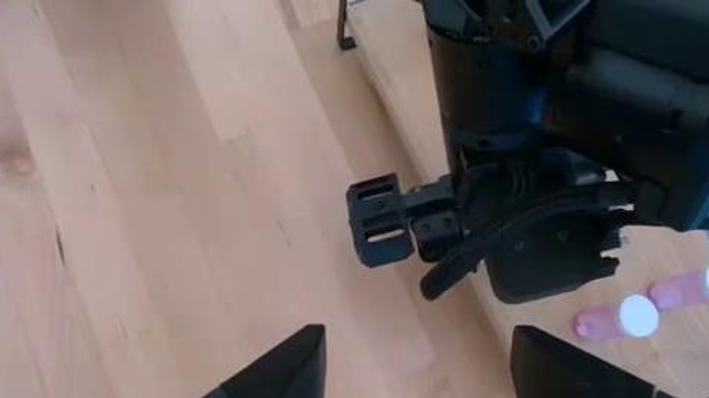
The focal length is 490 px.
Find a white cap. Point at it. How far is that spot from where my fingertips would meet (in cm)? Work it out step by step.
Where the fingertips would meet: pixel (417, 348), depth ≈ 10.9 cm
White cap: pixel (637, 309), depth ≈ 30.7 cm
Forward = object depth - fingertip depth = 30.7 - 10.9 = 19.8 cm
Right of the fingertips ≈ 15.8 cm
Down from the fingertips ≈ 1.0 cm
Straight-line distance = √(forward² + right² + down²) = √(19.8² + 15.8² + 1.0²) = 25.4 cm
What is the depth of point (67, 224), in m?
0.385
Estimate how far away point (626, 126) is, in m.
0.159
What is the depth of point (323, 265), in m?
0.401
